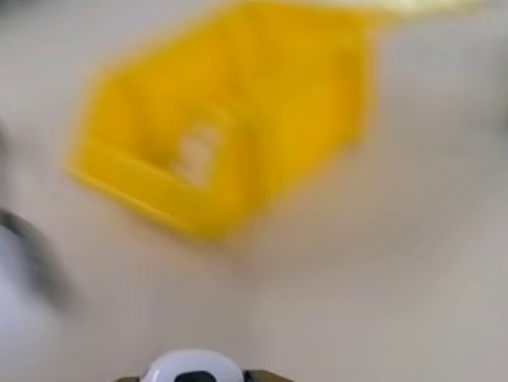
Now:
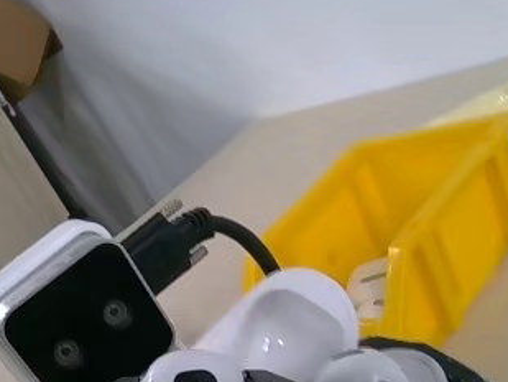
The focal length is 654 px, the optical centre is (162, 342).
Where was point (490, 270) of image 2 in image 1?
[316, 165]
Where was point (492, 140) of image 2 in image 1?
[356, 34]
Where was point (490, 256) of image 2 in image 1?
[320, 150]
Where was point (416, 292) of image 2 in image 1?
[234, 166]
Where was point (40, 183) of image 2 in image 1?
out of view
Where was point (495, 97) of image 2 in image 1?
out of view
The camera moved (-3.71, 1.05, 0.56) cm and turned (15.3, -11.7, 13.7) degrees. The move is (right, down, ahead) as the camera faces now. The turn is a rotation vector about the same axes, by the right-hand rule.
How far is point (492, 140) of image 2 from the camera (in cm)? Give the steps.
Same point in image 1: (356, 34)
Lens distortion: small
With the camera's turn undone = (356, 34) rotated by (-15.3, 11.7, -13.7) degrees = (426, 162)
Disparity in x = 426 - 492 = -66 px
Pixels from centre = 426 - 162 = 264 px
Depth = (focal length * move right - pixels from centre * move ahead) / disparity = (654 * (-3.71) - 264 * 0.56) / (-66) = (-2426.34 - 147.84) / (-66) = -2574.18 / (-66) = 39.0 cm
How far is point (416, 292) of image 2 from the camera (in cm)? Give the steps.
Same point in image 1: (234, 166)
Lens distortion: small
With the camera's turn undone = (234, 166) rotated by (-15.3, 11.7, -13.7) degrees = (344, 313)
Disparity in x = 344 - 416 = -72 px
Pixels from centre = 344 - 162 = 182 px
Depth = (focal length * move right - pixels from centre * move ahead) / disparity = (654 * (-3.71) - 182 * 0.56) / (-72) = (-2426.34 - 101.92) / (-72) = -2528.26 / (-72) = 35.1 cm
